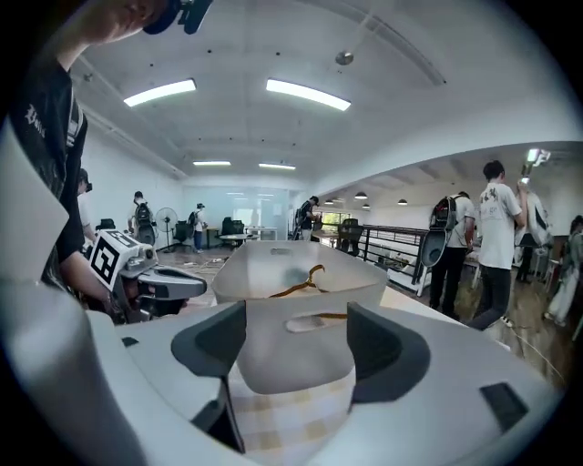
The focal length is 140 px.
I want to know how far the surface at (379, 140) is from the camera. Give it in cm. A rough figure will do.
about 274 cm
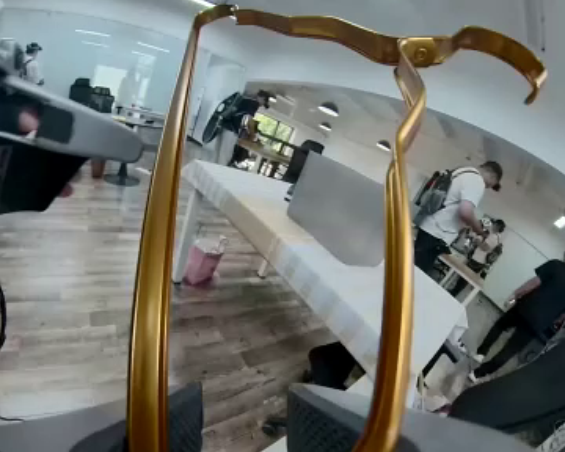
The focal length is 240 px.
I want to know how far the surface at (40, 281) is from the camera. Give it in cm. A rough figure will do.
about 101 cm
